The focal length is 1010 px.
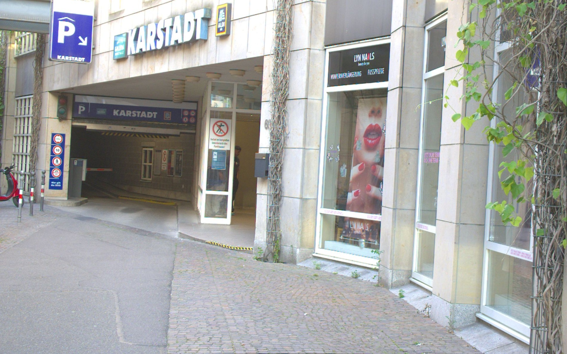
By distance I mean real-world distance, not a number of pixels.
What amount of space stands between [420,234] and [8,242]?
8.46 m

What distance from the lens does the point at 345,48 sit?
14799 mm

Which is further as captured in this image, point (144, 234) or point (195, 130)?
point (195, 130)

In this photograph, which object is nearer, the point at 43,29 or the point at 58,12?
the point at 58,12

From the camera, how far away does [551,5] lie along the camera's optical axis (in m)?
6.30

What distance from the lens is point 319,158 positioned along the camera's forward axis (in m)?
15.3

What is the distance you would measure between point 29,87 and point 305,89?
66.7 ft

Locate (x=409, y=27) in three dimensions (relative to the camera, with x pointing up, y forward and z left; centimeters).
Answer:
(177, 1239, -157)

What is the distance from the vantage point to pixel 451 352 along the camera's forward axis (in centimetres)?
849

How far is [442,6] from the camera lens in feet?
39.5

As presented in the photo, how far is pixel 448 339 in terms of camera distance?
914 cm

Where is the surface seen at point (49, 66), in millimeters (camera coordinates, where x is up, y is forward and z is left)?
(3110, 29526, 6773)

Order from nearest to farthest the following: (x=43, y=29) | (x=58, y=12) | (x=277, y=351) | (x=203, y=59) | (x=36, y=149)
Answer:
1. (x=277, y=351)
2. (x=203, y=59)
3. (x=58, y=12)
4. (x=43, y=29)
5. (x=36, y=149)

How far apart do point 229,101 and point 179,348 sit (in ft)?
46.0

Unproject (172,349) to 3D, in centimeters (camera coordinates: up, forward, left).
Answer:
(-141, 818, 88)

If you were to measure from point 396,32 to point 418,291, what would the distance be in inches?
139

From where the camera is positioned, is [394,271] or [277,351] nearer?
[277,351]

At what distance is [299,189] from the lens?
15399 millimetres

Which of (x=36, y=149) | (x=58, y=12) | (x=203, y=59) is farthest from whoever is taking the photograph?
(x=36, y=149)

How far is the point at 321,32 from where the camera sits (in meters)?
15.2

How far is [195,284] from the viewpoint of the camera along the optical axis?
40.6ft

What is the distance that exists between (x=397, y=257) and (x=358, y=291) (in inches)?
24.4

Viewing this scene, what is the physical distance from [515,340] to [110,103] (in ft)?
73.0
